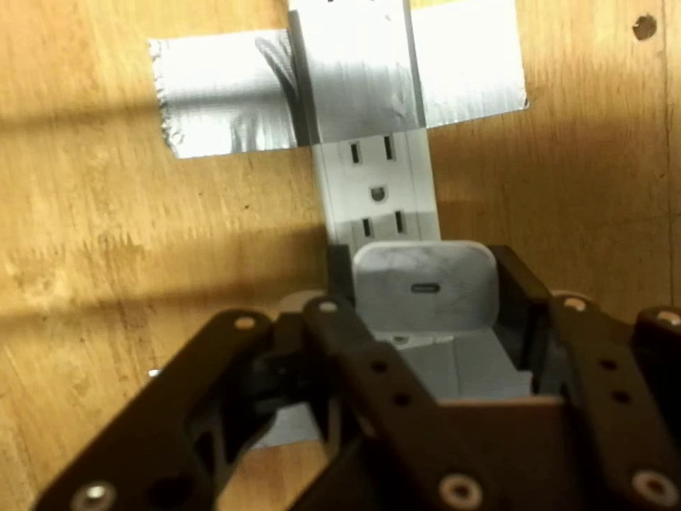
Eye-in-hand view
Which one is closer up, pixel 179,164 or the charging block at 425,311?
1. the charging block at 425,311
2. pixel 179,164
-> 1
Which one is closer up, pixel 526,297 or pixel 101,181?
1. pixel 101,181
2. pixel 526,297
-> 2
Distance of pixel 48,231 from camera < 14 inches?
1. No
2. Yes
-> 2
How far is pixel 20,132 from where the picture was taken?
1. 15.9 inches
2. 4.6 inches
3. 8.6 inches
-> 3
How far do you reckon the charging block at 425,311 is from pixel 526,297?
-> 1.2 inches
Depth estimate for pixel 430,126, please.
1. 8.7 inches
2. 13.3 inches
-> 1
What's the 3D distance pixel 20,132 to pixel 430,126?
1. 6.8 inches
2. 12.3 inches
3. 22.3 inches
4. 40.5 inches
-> 1
